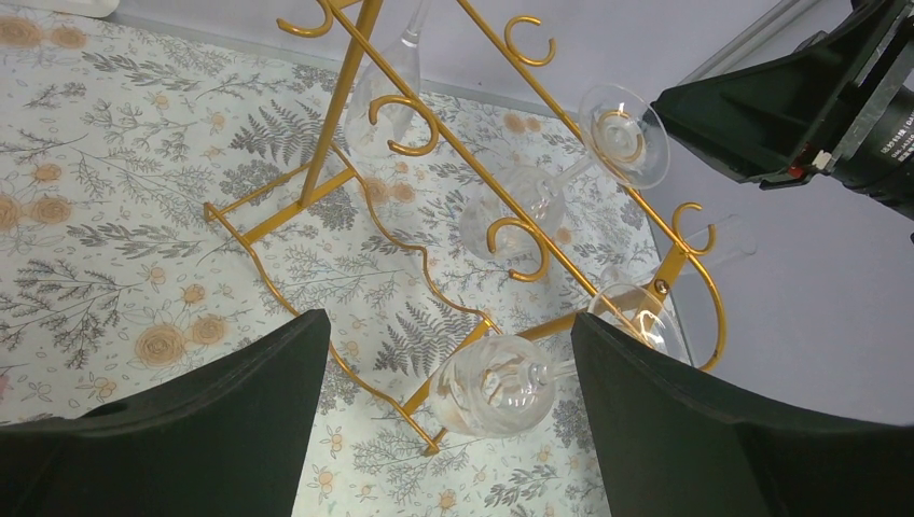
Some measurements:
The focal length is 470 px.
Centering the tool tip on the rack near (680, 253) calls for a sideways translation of 13 cm to the right.
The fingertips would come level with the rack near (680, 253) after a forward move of 10 cm.
